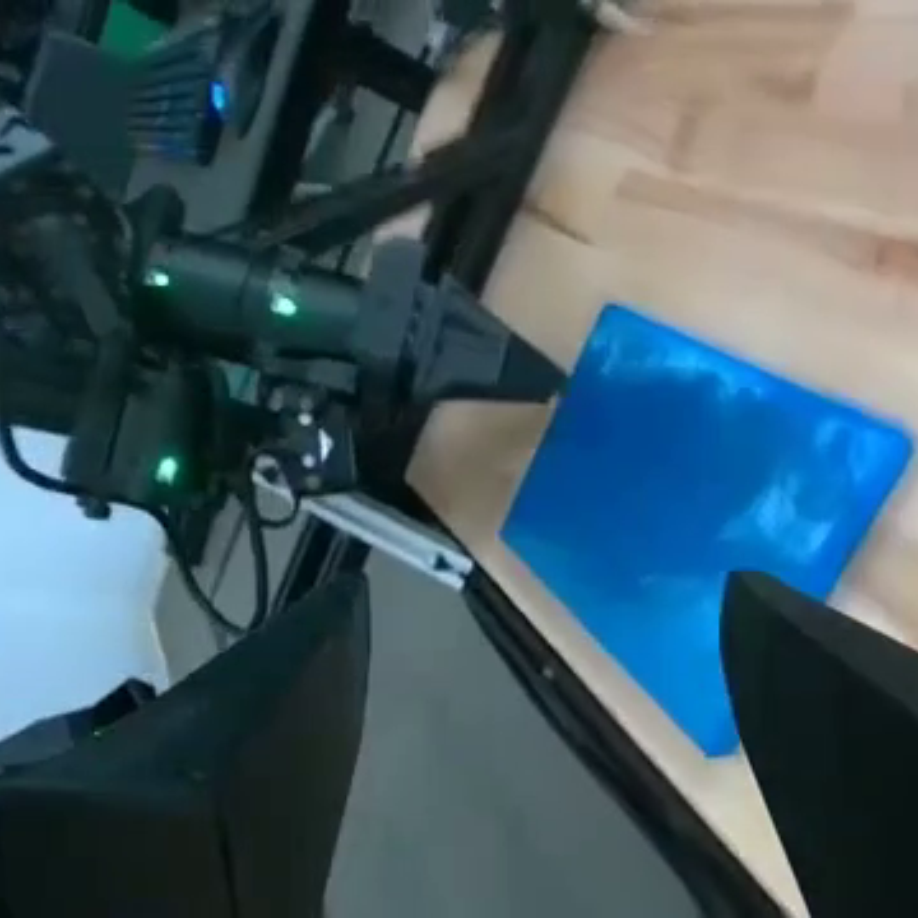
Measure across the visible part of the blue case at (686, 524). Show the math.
True span ≈ 13.9 cm
Edge pixels: (620, 658), (763, 371)
Span in the image = √((763 − 620)² + (658 − 371)²) = 321 px
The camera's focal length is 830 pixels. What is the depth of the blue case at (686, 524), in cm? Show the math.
Distance = focal length × true span / span in the image = 830 × 13.9 / 321 = 35.9 cm
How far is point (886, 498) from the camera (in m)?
0.291
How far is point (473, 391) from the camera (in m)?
0.396
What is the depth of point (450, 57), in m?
0.637
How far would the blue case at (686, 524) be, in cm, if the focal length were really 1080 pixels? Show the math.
Distance = focal length × true span / span in the image = 1080 × 13.9 / 321 = 46.8 cm
